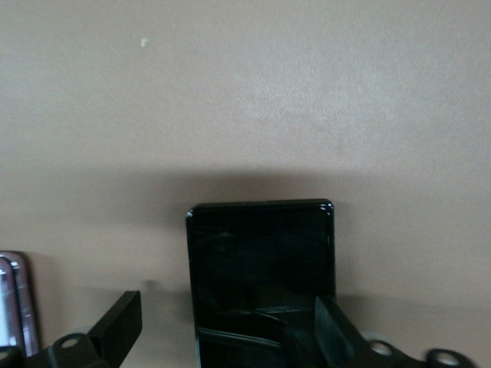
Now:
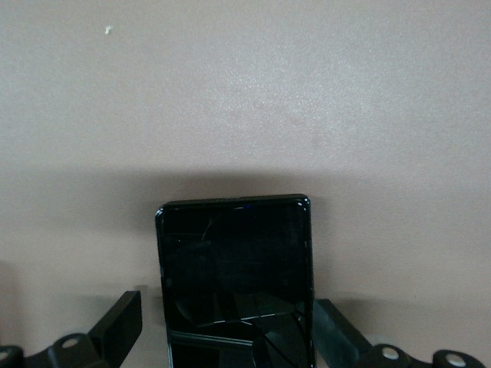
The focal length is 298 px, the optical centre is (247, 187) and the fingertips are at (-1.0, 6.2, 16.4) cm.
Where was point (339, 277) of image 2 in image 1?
[360, 280]
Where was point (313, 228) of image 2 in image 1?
[336, 232]
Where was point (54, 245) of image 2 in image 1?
[91, 242]
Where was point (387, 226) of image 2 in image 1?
[409, 232]
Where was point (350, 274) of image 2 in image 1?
[371, 277]
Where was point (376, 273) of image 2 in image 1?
[397, 277]
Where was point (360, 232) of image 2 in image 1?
[382, 237]
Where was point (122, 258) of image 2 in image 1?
[153, 256]
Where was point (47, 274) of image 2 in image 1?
[85, 268]
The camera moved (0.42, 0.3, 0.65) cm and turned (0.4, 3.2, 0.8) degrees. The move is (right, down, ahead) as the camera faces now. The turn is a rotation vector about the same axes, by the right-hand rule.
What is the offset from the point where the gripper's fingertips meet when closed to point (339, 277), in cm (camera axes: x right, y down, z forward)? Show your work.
Match in image 1: (360, 280)
Lens distortion: small
Corrected for the turn = (360, 280) rotated by (-0.4, -3.2, -0.8) degrees = (343, 279)
Shift in x = 343 - 339 = 4 px, too small to triangulate
Depth ~ 14.9 cm
Right of the camera = (x - centre x) * depth / focal length = (339 - 247) * 14.9 / 298 = 4.6 cm
Down from the camera = (y - centre y) * depth / focal length = (277 - 187) * 14.9 / 298 = 4.5 cm
Offset = (right, down, depth) - fingertips = (4.6, 4.5, 14.9) - (-1.0, 6.2, 16.4) = (5.6, -1.7, -1.5) cm
Between the fingers? no
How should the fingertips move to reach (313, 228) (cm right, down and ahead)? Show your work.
Match in image 1: (336, 232)
Lens distortion: small
Corrected for the turn = (336, 232) rotated by (-0.4, -3.2, -0.8) degrees = (319, 232)
Shift in x = 319 - 313 = 6 px, too small to triangulate
Depth ~ 14.5 cm
Right of the camera = (x - centre x) * depth / focal length = (313 - 247) * 14.5 / 298 = 3.2 cm
Down from the camera = (y - centre y) * depth / focal length = (228 - 187) * 14.5 / 298 = 2.0 cm
Offset = (right, down, depth) - fingertips = (3.2, 2.0, 14.5) - (-1.0, 6.2, 16.4) = (4.2, -4.2, -1.9) cm
Between the fingers? no
